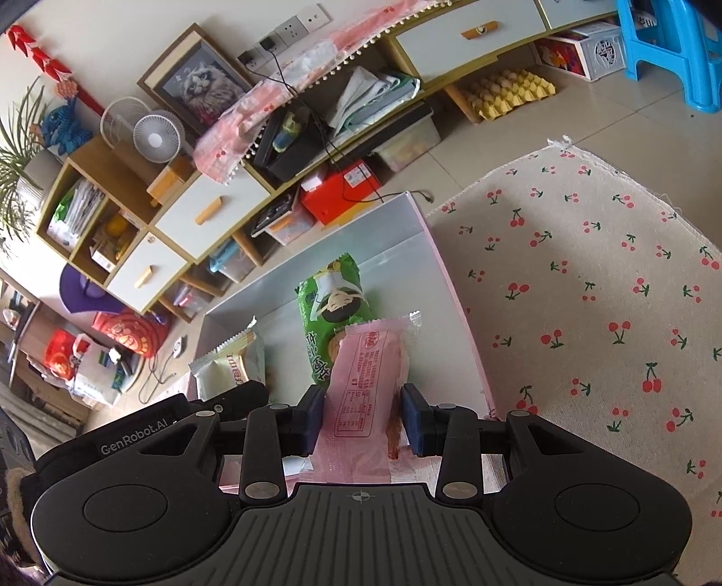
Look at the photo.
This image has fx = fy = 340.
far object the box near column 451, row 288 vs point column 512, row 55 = point column 512, row 55
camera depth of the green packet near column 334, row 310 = 9.0 inches
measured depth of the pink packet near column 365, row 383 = 5.3 inches
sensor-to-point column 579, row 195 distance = 8.1 inches
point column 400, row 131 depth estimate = 34.1 inches
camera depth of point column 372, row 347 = 5.7 inches
